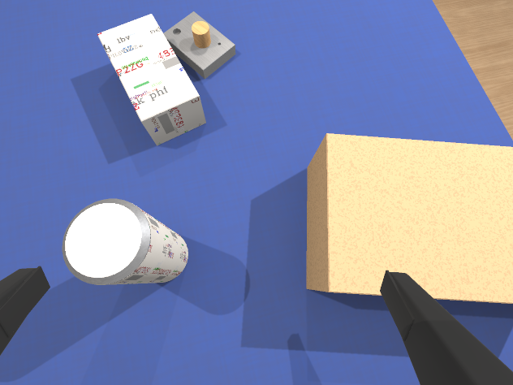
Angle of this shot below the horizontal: 73 degrees
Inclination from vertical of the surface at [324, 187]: 1 degree
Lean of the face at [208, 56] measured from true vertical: 90 degrees
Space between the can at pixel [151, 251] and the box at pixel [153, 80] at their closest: 4 in
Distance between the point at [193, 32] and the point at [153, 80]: 4 in
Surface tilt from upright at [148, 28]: 90 degrees
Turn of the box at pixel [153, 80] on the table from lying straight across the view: 61 degrees
